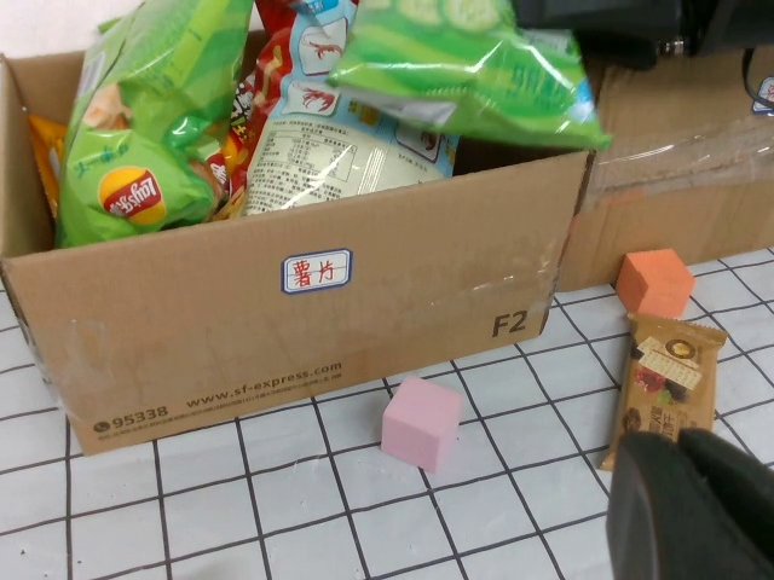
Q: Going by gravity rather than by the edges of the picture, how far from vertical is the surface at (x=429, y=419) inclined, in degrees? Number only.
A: 88
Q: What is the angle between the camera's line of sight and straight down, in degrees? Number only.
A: 48
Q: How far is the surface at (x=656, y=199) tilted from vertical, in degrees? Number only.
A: 4
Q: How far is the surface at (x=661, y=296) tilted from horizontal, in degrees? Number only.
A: 89
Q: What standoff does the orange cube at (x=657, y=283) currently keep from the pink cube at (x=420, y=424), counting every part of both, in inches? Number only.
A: 6.8
